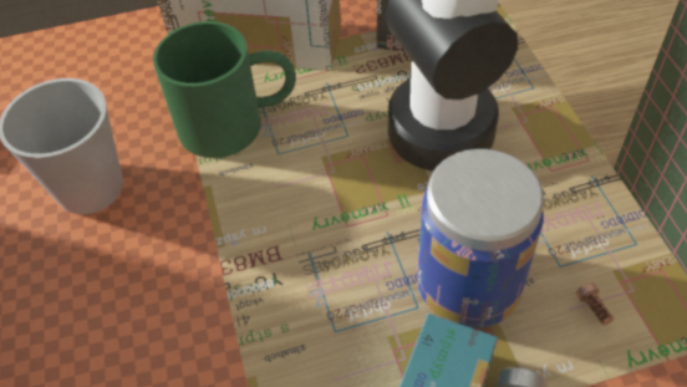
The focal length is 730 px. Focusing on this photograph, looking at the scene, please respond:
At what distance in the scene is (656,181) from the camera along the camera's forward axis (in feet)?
3.75

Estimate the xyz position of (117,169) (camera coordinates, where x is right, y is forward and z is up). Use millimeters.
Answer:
(-186, 600, 20)

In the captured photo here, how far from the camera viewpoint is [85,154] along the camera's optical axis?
0.54 m

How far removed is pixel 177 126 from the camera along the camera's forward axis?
61.9 cm

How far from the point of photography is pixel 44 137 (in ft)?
1.95

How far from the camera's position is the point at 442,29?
50.8 centimetres

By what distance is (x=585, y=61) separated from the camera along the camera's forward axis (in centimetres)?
160.0

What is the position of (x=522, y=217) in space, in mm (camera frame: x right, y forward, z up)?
(107, 445, -14)

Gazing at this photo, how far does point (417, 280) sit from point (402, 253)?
0.03 m

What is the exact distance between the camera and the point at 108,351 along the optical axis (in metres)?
0.53

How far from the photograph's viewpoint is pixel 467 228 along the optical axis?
1.449ft

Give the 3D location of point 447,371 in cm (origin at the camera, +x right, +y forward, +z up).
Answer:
(6.6, 47.0, -11.3)

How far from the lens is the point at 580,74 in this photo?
62.12 inches
